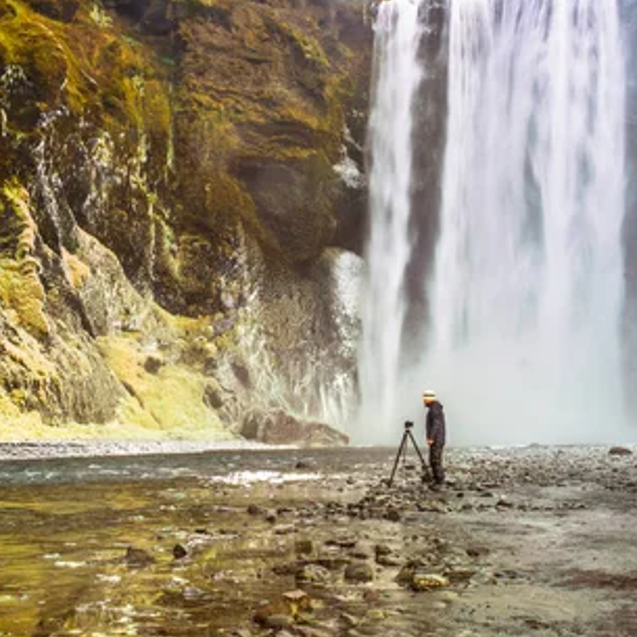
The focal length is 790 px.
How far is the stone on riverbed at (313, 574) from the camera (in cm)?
728.9
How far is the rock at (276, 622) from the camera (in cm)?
552.9
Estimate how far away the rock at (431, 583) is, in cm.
688.3
